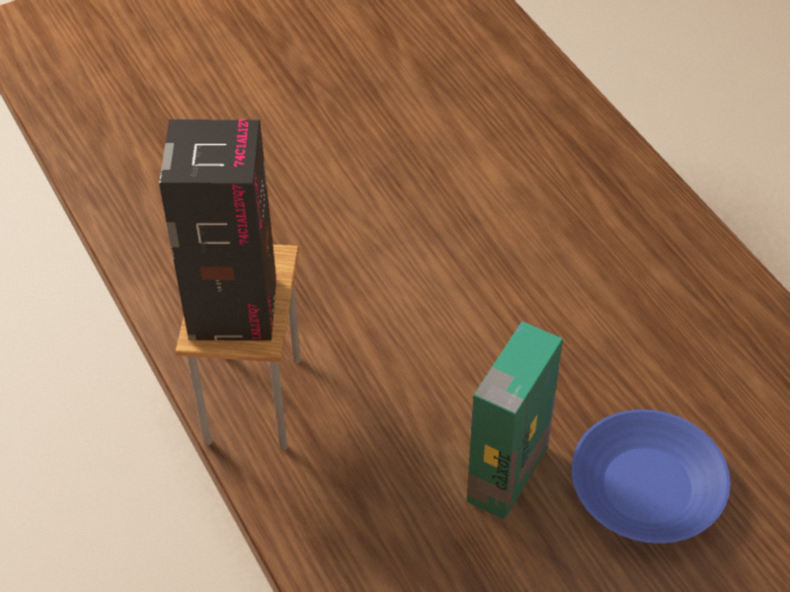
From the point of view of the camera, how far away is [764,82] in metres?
2.65

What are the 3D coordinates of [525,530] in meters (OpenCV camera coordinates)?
(0.121, 0.216, 1.336)

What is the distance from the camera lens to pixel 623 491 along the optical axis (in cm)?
135.7

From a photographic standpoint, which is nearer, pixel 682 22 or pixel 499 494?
pixel 499 494

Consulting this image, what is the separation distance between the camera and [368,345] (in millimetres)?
1473

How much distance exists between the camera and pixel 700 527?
1.31 metres

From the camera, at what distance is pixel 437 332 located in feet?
4.87

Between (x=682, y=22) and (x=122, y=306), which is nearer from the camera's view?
(x=122, y=306)

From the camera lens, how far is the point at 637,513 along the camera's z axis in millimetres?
1342

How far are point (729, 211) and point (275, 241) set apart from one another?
1.12 m

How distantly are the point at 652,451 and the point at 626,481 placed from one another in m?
0.04

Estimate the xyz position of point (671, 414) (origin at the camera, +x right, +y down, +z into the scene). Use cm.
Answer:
(26.5, 11.4, 138.9)

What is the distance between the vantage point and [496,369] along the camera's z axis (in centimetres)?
123.9

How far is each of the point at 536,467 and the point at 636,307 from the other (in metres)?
0.23

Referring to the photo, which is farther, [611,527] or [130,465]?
[130,465]

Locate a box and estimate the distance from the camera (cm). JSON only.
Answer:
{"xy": [513, 418], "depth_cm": 121.6}

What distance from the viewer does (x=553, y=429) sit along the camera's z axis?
140.7cm

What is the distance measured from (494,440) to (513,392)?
5.6 cm
